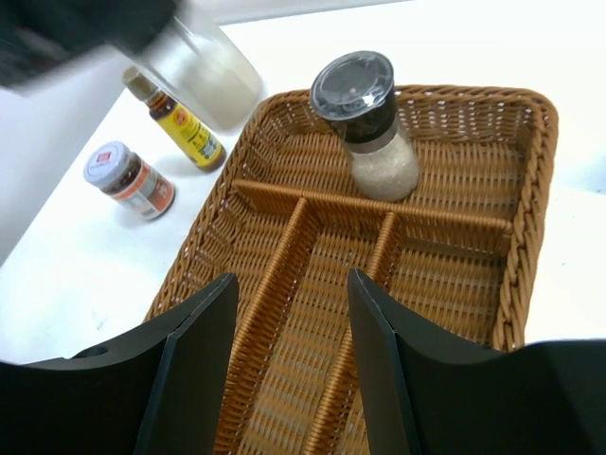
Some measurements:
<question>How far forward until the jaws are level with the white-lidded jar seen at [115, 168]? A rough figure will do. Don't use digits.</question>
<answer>ten inches</answer>
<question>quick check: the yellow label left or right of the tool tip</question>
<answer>left</answer>
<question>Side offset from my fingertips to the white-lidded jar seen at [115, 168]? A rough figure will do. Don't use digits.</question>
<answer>eight inches to the left</answer>
